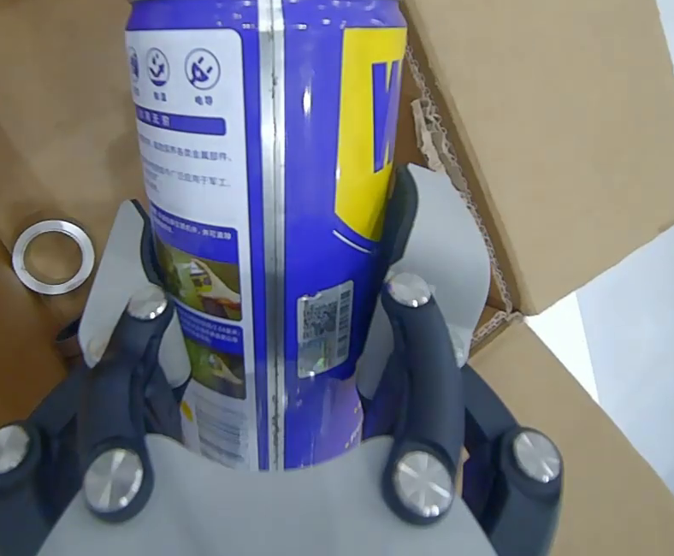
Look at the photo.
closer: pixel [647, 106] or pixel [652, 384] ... pixel [647, 106]
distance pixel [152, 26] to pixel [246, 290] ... 0.058m
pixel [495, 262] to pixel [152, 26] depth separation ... 0.145m
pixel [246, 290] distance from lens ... 0.092m
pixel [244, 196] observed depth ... 0.080m
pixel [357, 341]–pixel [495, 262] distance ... 0.122m
